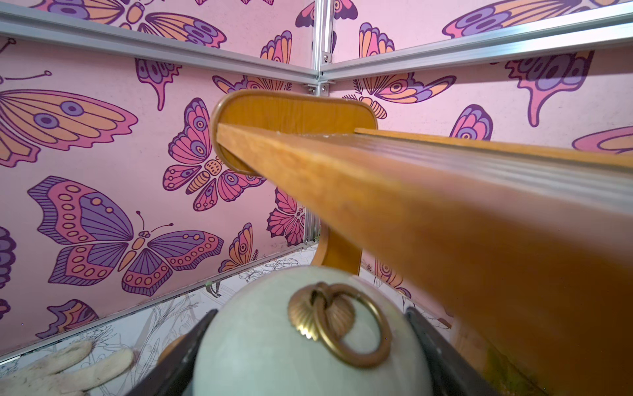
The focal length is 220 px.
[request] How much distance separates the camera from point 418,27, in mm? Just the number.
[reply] 378
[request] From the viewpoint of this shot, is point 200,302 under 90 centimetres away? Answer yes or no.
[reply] yes
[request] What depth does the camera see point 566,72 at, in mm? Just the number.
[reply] 260
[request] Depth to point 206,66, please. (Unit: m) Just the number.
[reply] 0.388
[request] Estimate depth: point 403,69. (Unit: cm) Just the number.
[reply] 37.2
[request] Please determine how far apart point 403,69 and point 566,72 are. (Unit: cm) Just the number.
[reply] 19.4
